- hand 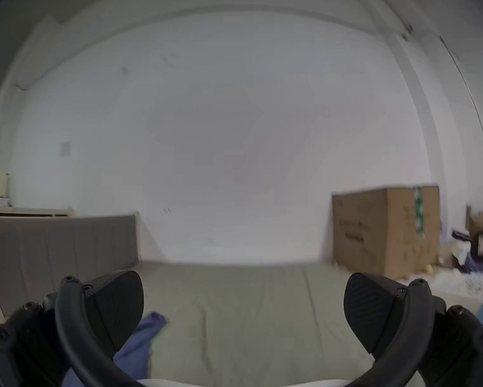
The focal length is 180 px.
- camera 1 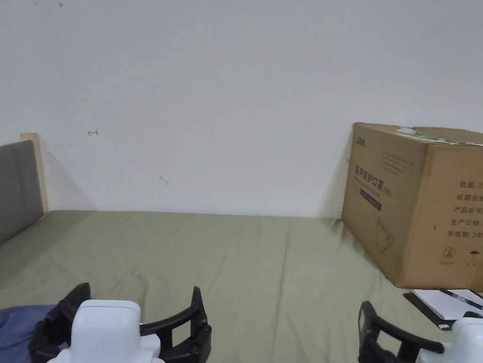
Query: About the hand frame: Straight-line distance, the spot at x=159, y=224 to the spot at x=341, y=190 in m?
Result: 1.46 meters
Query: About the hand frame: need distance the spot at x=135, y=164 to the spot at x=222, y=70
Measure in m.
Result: 1.15 meters
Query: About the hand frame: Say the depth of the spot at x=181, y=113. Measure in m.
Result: 1.37 meters
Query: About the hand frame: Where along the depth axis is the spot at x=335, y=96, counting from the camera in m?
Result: 1.38 meters
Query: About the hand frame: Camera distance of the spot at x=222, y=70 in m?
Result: 1.41 meters
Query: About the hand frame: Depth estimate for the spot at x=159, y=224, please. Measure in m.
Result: 1.29 meters
